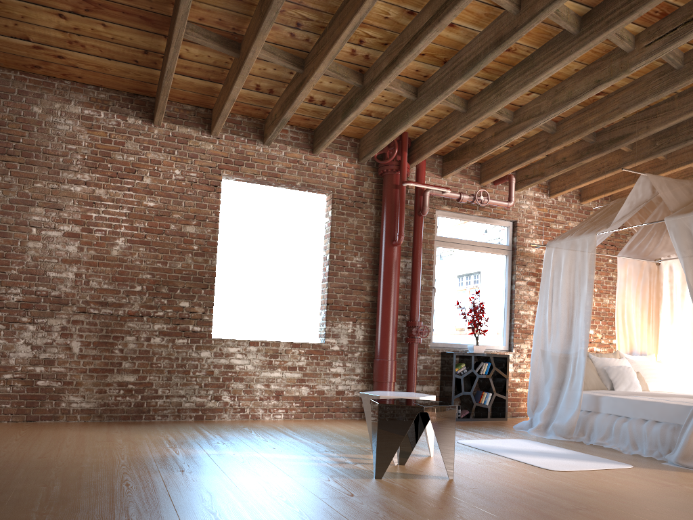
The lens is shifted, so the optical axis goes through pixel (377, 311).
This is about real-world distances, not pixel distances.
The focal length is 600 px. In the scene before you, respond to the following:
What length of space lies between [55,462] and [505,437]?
13.4 ft

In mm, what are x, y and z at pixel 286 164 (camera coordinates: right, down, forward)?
(-1038, -1687, 6865)

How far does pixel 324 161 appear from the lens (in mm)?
7059

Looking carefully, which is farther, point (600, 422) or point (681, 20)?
point (600, 422)

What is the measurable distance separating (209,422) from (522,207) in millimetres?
5000

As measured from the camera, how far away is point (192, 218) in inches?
252

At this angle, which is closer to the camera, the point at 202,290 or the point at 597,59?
the point at 597,59

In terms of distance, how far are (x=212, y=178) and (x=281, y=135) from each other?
960 mm

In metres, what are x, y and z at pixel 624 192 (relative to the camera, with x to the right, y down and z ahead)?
(3.62, -1.74, 8.72)

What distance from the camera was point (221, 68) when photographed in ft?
18.5

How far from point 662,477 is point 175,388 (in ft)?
15.2

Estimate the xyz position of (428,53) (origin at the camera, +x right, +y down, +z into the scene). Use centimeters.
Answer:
(45, -229, 530)

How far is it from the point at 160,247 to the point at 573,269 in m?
4.36

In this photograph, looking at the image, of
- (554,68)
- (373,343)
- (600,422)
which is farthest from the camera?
(373,343)

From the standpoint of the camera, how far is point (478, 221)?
26.4ft

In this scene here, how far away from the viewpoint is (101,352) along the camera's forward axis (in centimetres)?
599

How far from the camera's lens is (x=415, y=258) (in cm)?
726

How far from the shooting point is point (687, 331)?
276 inches

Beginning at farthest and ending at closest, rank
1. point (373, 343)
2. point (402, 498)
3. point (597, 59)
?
point (373, 343) > point (597, 59) > point (402, 498)

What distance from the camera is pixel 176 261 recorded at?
6.32 meters

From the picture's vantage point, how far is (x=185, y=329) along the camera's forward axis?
6.33m

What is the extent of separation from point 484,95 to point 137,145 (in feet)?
11.8
